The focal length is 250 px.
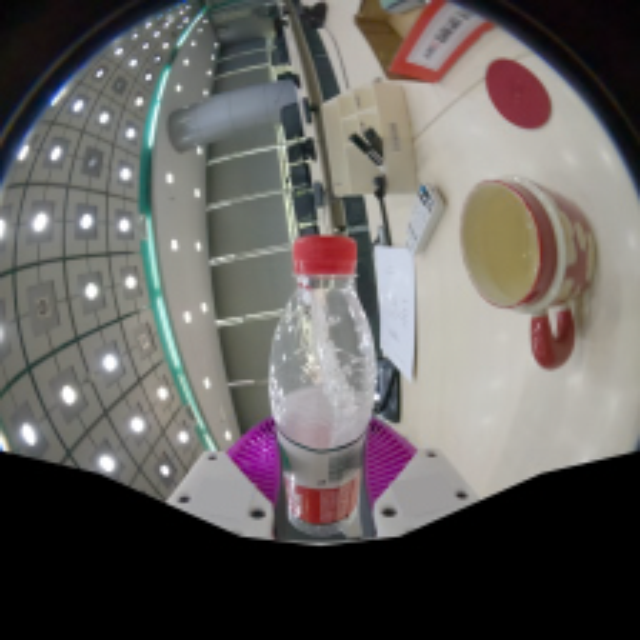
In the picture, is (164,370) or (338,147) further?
(164,370)

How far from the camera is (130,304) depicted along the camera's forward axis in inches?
90.28

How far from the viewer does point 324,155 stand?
147.9 centimetres

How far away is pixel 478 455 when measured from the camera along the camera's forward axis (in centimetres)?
26.7

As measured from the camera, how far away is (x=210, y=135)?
3.174 metres

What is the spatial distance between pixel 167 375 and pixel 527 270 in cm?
369.3

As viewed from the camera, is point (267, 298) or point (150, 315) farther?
point (267, 298)

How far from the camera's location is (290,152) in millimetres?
4549

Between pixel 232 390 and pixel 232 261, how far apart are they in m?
2.823

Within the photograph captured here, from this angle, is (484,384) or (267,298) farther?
(267,298)

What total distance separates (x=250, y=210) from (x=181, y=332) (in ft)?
10.029

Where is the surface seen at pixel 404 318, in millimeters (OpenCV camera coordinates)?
(184, 0, 535)

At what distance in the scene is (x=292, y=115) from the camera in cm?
244.7

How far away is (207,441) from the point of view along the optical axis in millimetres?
3589

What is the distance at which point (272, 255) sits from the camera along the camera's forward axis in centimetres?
507.9

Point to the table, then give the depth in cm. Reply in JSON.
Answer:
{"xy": [430, 144], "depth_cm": 27.1}

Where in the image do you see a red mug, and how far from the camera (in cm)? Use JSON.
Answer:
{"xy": [527, 252], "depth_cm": 9.2}

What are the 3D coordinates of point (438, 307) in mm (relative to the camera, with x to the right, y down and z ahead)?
(192, -19, 378)

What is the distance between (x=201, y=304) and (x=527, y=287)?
4965 mm

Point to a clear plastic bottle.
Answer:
(324, 358)
